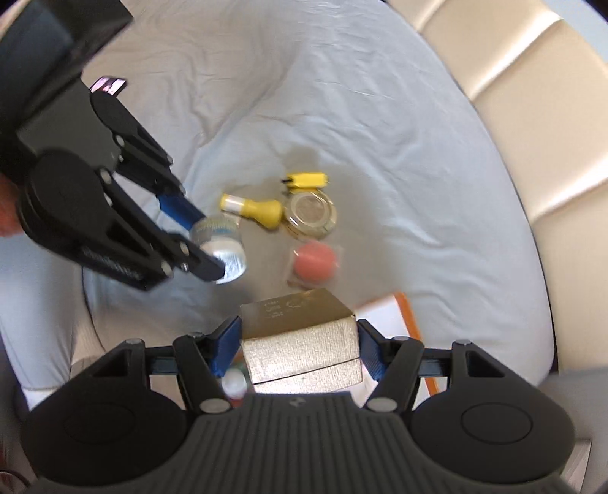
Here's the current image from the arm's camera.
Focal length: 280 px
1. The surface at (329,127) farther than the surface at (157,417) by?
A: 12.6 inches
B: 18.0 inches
B: 18.0 inches
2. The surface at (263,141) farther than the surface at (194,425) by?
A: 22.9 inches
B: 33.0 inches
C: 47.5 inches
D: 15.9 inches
D: 15.9 inches
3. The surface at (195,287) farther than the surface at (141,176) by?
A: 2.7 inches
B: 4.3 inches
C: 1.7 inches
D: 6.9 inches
D: 6.9 inches
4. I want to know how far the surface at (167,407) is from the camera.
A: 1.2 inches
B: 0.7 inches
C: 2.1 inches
C: 2.1 inches
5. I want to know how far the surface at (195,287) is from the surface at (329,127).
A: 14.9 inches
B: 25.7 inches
A: 14.9 inches
